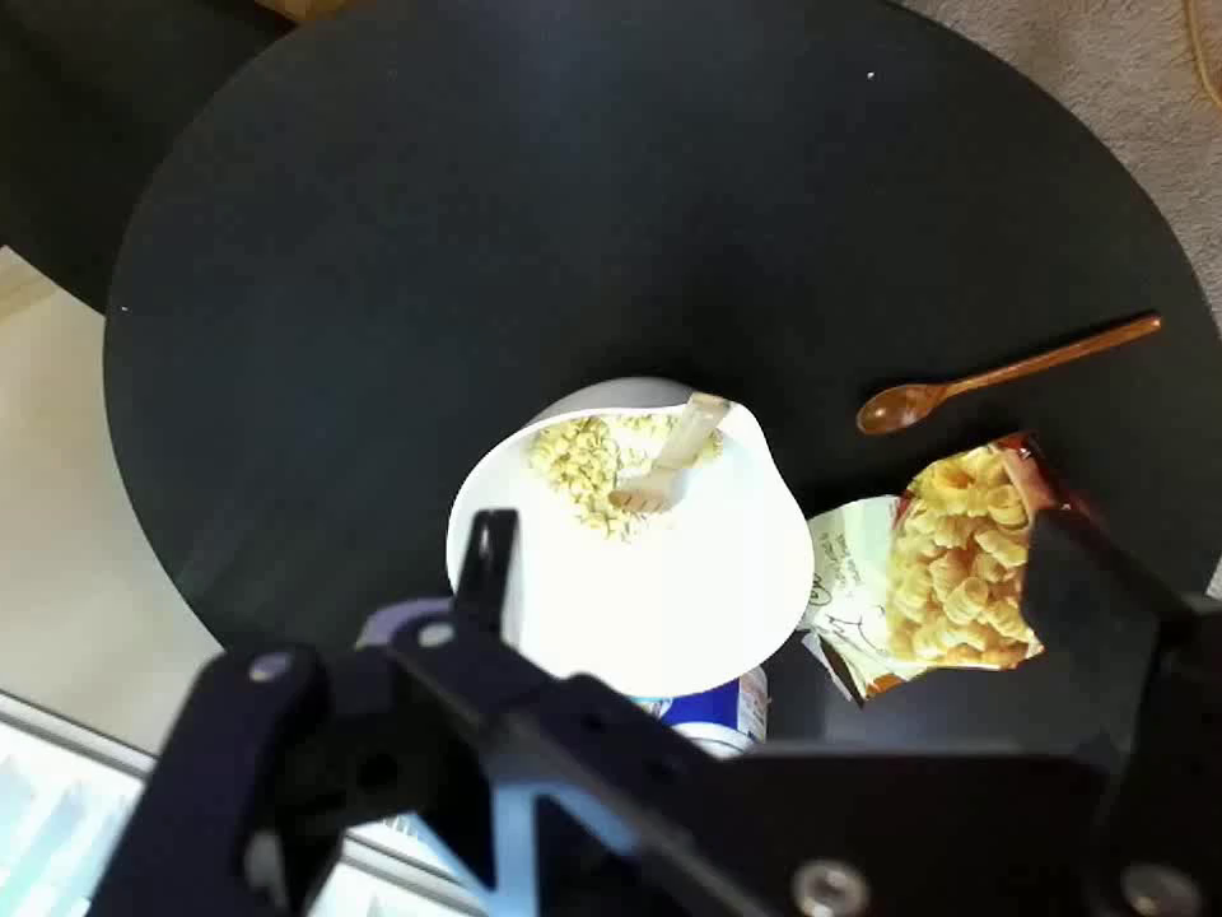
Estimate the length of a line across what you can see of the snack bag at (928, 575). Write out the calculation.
True size ≈ 17.4 cm
Edges: (908, 483), (949, 668)
Size in pixels = sqrt((949 - 908)^2 + (668 - 483)^2) = 189 px
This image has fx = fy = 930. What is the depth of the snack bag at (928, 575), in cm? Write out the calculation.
Depth = focal length * true size / size in pixels = 930 * 17.4 / 189 = 85.6 cm
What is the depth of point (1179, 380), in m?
0.730
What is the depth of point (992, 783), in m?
0.093
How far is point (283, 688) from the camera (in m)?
0.104
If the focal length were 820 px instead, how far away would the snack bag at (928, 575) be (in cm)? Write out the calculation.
Depth = focal length * true size / size in pixels = 820 * 17.4 / 189 = 75.5 cm
